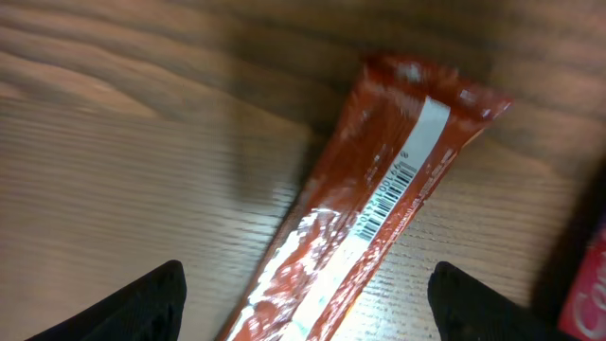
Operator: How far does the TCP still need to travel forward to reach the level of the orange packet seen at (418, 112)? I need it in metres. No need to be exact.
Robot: 0.03
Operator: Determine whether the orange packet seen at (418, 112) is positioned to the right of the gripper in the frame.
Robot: yes
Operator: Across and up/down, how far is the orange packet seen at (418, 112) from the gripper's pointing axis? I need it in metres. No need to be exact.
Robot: 0.04 right; 0.04 up
